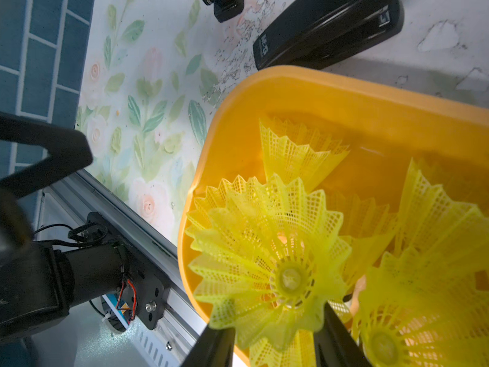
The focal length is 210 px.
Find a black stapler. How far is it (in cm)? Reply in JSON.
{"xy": [321, 31], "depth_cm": 13.2}
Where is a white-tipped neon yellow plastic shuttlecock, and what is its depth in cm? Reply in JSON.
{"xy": [303, 153], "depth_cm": 12.9}
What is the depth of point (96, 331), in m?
0.34
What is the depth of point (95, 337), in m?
0.34
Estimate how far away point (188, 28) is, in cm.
24.2
